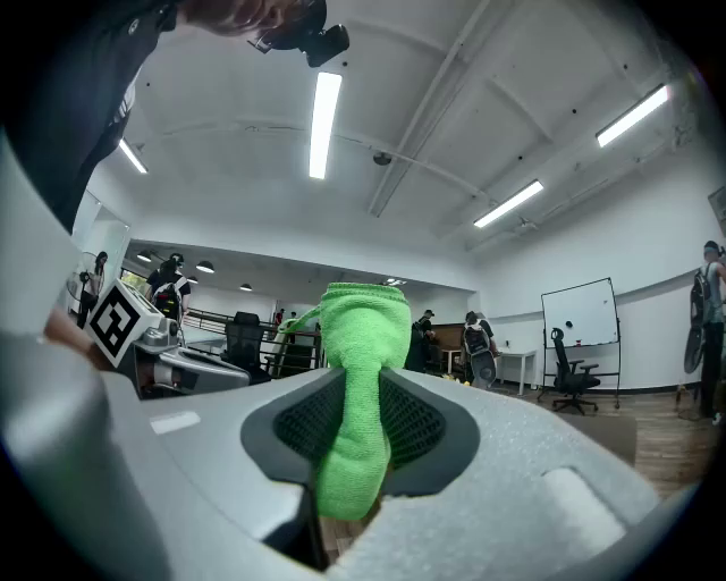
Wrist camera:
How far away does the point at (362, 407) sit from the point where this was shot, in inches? 3.6 in
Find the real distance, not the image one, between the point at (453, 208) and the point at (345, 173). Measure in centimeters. 206.4 cm
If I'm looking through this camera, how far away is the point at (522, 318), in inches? 103.5 in
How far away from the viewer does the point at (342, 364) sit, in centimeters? 10.1 cm
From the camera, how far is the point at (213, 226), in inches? 91.8 in
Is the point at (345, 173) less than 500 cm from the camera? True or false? true
